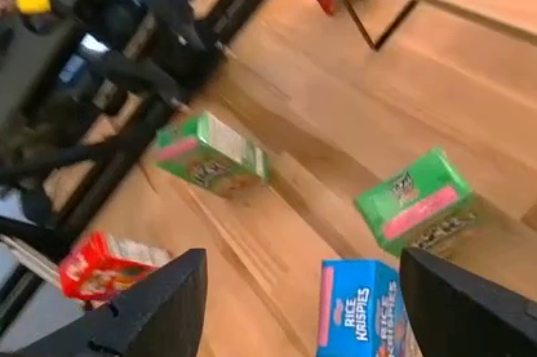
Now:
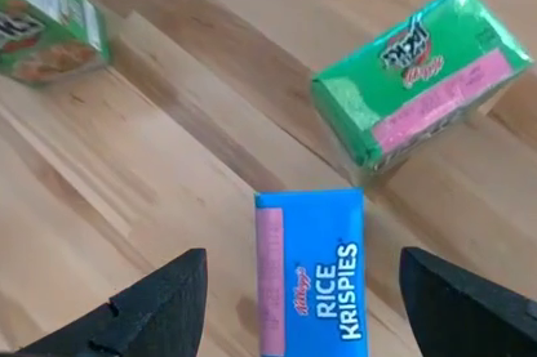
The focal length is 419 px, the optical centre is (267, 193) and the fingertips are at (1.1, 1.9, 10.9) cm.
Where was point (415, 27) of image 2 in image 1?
[406, 174]
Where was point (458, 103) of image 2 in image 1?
[429, 214]
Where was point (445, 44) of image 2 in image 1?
[421, 183]
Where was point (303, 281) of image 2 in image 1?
[339, 306]
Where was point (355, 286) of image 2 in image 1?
[366, 311]
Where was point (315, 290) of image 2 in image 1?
[344, 312]
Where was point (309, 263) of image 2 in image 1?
[343, 297]
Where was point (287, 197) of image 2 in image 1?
[336, 262]
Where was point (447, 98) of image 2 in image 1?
[421, 211]
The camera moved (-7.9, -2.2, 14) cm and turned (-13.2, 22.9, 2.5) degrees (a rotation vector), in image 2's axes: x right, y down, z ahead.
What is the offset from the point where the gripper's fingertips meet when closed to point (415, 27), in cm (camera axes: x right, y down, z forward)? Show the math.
In image 1: (406, 174)
Lens distortion: small
With the camera's turn undone = (406, 174) rotated by (13.2, -22.9, -2.5) degrees = (232, 74)
Disparity in x = 232 - 415 = -183 px
Pixels from centre = 232 - 267 = -35 px
Depth = (focal length * move right - pixels from centre * move ahead) / disparity = (419 * (-7.9) - (-35) * 14) / (-183) = (-3310.1 - (-490)) / (-183) = -2820.1 / (-183) = 15.4 cm
Right of the camera = (x - centre x) * depth / focal length = (415 - 267) * 15.4 / 419 = 5.4 cm
Down from the camera = (y - centre y) * depth / focal length = (27 - 193) * 15.4 / 419 = -6.1 cm
From the fingertips = (right, down, depth) - fingertips = (5.4, -6.1, 15.4) - (1.1, 1.9, 10.9) = (4.3, -8.0, 4.5) cm
Between the fingers? no
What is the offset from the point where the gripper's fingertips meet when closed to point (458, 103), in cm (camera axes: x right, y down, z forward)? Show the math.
In image 1: (429, 214)
Lens distortion: small
With the camera's turn undone = (429, 214) rotated by (13.2, -22.9, -2.5) degrees = (253, 114)
Disparity in x = 253 - 458 = -205 px
Pixels from centre = 253 - 267 = -14 px
Depth = (focal length * move right - pixels from centre * move ahead) / disparity = (419 * (-7.9) - (-14) * 14) / (-205) = (-3310.1 - (-196)) / (-205) = -3114.1 / (-205) = 15.2 cm
Right of the camera = (x - centre x) * depth / focal length = (458 - 267) * 15.2 / 419 = 6.9 cm
Down from the camera = (y - centre y) * depth / focal length = (103 - 193) * 15.2 / 419 = -3.3 cm
From the fingertips = (right, down, depth) - fingertips = (6.9, -3.3, 15.2) - (1.1, 1.9, 10.9) = (5.8, -5.2, 4.3) cm
Between the fingers? no
